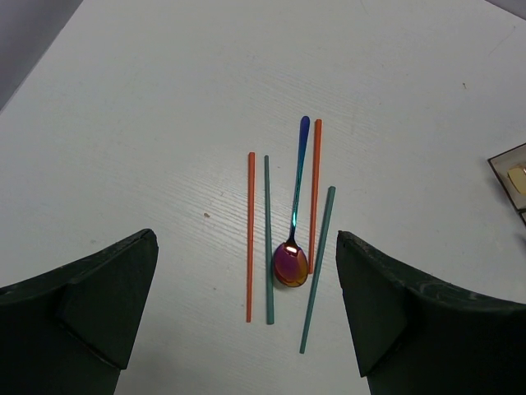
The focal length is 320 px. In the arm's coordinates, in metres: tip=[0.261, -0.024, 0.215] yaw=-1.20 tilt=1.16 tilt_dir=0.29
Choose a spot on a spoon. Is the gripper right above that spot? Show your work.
Spoon: pixel (291, 267)
Spot straight below the gripper: (215, 266)
Gap right in the picture: about 0.077 m
Gap up in the picture: about 0.000 m
Picture right, in the arm's axes = (cos(yaw), sin(yaw)) = (cos(-1.20), sin(-1.20)) = (0.362, -0.932)
Picture up, in the arm's axes = (-sin(yaw), cos(yaw)) = (0.932, 0.362)
Move = gap right * picture right + gap up * picture up = 0.077 * (0.362, -0.932) + 0.000 * (0.932, 0.362) = (0.028, -0.072) m
Target = tip + move = (0.261, -0.024) + (0.028, -0.072) = (0.289, -0.096) m
Length of the move = sqrt(0.028^2 + (-0.072)^2) = 0.077 m
Lined up (within 0.02 m)? 0.077 >= 0.02, so no
